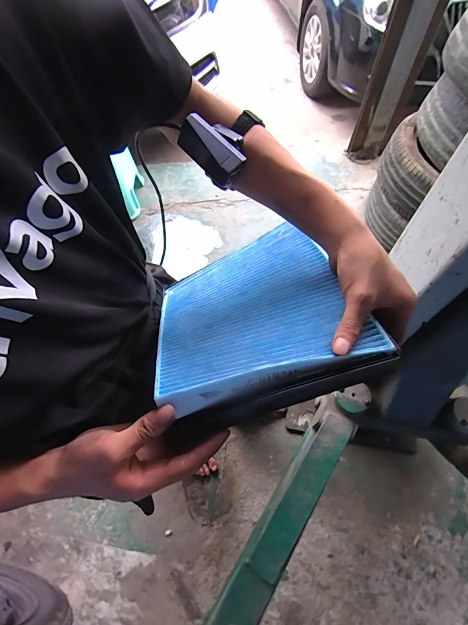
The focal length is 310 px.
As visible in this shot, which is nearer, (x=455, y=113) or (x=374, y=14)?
(x=455, y=113)

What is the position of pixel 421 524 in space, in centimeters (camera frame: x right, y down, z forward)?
(63.6, 72.0, 105.7)

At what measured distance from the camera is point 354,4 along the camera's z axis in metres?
2.03

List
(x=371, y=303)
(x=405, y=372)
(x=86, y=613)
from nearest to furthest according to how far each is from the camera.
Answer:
(x=371, y=303) < (x=405, y=372) < (x=86, y=613)

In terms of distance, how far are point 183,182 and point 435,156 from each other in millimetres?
1392

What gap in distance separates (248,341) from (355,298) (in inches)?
4.19

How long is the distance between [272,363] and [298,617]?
1.15 metres

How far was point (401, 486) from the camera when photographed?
1122mm

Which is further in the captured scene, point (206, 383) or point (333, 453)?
point (333, 453)

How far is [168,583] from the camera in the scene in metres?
1.03

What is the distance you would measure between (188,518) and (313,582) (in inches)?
18.02

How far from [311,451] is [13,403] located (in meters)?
0.68

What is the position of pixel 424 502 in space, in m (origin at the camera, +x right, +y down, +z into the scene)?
(0.666, 0.664, 1.090)

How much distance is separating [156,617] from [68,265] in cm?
124.4

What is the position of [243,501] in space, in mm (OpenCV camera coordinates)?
(34, 684, 1130)

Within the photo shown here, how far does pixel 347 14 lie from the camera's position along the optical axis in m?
2.09

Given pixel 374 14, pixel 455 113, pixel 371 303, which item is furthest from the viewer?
pixel 374 14

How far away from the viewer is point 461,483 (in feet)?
3.63

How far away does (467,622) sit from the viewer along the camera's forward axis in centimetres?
94.2

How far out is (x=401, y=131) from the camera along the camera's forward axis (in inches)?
54.41

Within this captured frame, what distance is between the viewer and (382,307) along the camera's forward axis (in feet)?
0.96

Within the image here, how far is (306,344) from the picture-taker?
0.29 meters

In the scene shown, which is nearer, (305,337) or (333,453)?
(305,337)
